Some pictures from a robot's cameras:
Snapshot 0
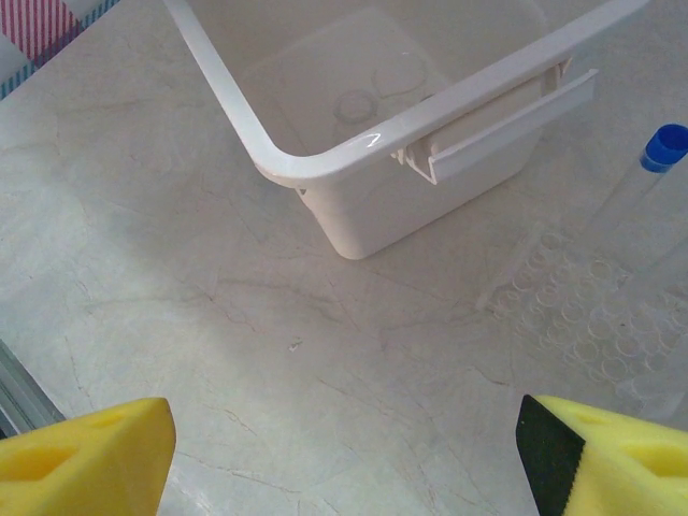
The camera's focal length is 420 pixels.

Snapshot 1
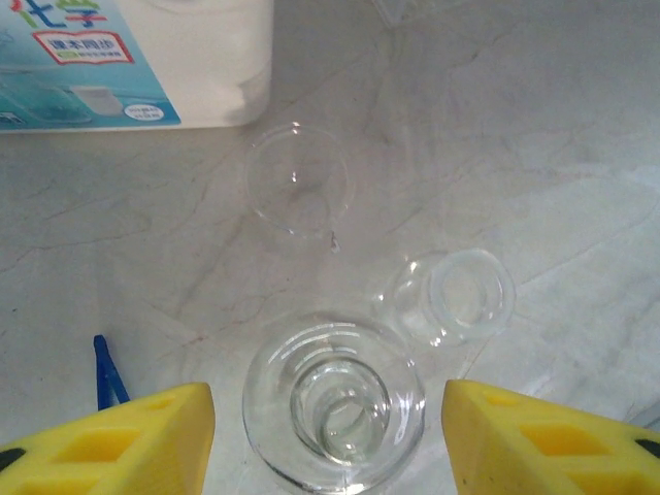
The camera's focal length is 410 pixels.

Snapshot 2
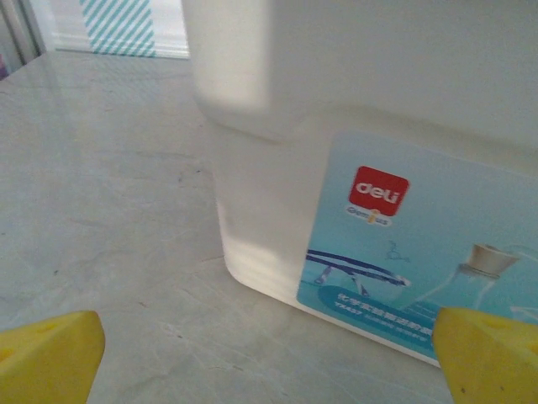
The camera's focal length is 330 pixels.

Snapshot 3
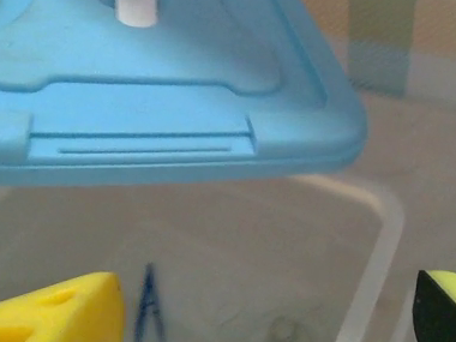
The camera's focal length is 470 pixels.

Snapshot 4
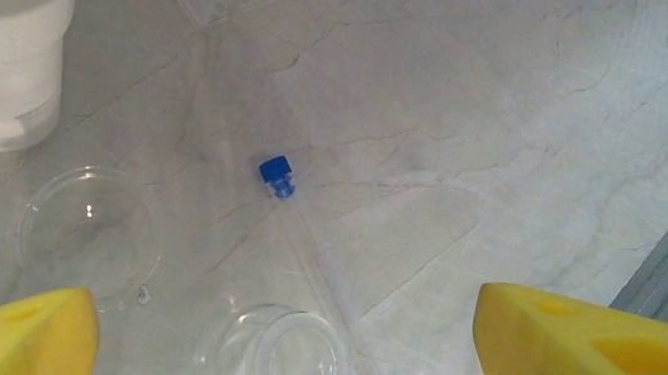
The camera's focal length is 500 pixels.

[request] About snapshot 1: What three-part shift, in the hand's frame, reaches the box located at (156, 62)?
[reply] 69 millimeters to the left, 69 millimeters up, 112 millimeters forward
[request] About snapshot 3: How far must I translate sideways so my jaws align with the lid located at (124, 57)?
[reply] 76 millimeters to the left
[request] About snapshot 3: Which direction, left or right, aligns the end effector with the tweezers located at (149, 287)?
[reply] left
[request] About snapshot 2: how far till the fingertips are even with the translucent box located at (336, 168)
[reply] 26 millimeters
